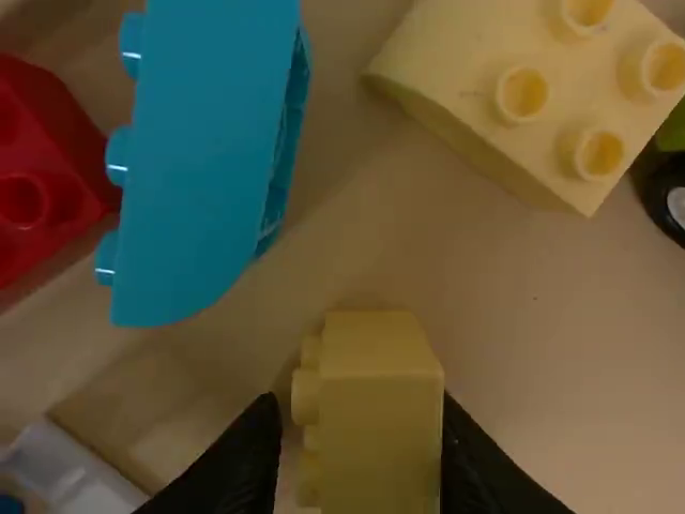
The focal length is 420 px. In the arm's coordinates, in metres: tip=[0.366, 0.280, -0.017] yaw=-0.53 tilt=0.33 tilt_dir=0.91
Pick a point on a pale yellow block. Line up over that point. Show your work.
Pale yellow block: pixel (524, 96)
Going straight down, the gripper lands at: (353, 412)
Gap right in the picture: about 0.028 m
Gap up in the picture: about 0.064 m
Picture right, in the arm's axes = (cos(yaw), sin(yaw)) = (cos(-0.53), sin(-0.53)) = (0.863, -0.506)
Picture up, in the arm's axes = (-sin(yaw), cos(yaw)) = (0.506, 0.863)
Move = gap right * picture right + gap up * picture up = 0.028 * (0.863, -0.506) + 0.064 * (0.506, 0.863) = (0.057, 0.041) m
Goal = tip + move = (0.366, 0.280) + (0.057, 0.041) = (0.423, 0.321) m
Length of the move = sqrt(0.057^2 + 0.041^2) = 0.070 m
Already lined up (within 0.02 m)? 0.070 >= 0.02, so no
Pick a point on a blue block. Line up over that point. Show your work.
Blue block: pixel (204, 161)
Going straight down, the gripper lands at: (353, 412)
Gap right in the picture: about -0.022 m
Gap up in the picture: about 0.052 m
Picture right, in the arm's axes = (cos(yaw), sin(yaw)) = (cos(-0.53), sin(-0.53)) = (0.863, -0.506)
Picture up, in the arm's axes = (-sin(yaw), cos(yaw)) = (0.506, 0.863)
Move = gap right * picture right + gap up * picture up = -0.022 * (0.863, -0.506) + 0.052 * (0.506, 0.863) = (0.007, 0.056) m
Goal = tip + move = (0.366, 0.280) + (0.007, 0.056) = (0.373, 0.336) m
Length of the move = sqrt(0.007^2 + 0.056^2) = 0.056 m
Already lined up (within 0.02 m)? 0.056 >= 0.02, so no
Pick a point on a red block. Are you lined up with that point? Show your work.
Red block: pixel (48, 177)
Going straight down, the gripper lands at: (353, 412)
Gap right in the picture: about -0.052 m
Gap up in the picture: about 0.051 m
Picture right, in the arm's axes = (cos(yaw), sin(yaw)) = (cos(-0.53), sin(-0.53)) = (0.863, -0.506)
Picture up, in the arm's axes = (-sin(yaw), cos(yaw)) = (0.506, 0.863)
Move = gap right * picture right + gap up * picture up = -0.052 * (0.863, -0.506) + 0.051 * (0.506, 0.863) = (-0.019, 0.070) m
Goal = tip + move = (0.366, 0.280) + (-0.019, 0.070) = (0.347, 0.350) m
Length of the move = sqrt((-0.019)^2 + 0.070^2) = 0.073 m
Lined up (within 0.02 m)? 0.073 >= 0.02, so no
